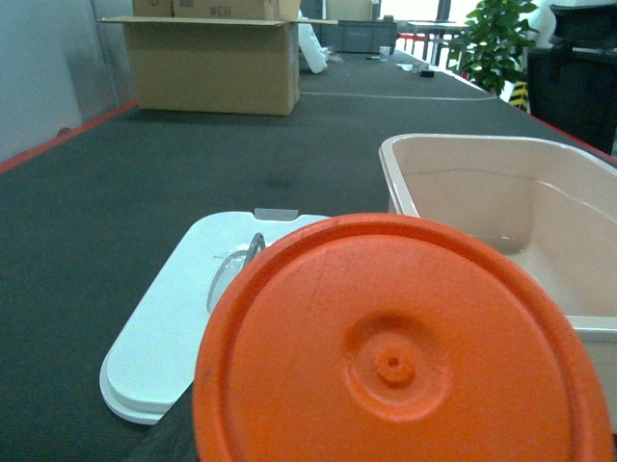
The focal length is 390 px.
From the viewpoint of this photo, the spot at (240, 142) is 0.936 m away.
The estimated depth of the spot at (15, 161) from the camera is 0.817 m.
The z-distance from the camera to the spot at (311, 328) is 0.077 m.
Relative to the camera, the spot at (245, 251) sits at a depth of 0.496 m.
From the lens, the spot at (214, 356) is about 0.075 m away.
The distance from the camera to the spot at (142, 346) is 0.367 m.
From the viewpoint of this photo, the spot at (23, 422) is 0.310 m away.
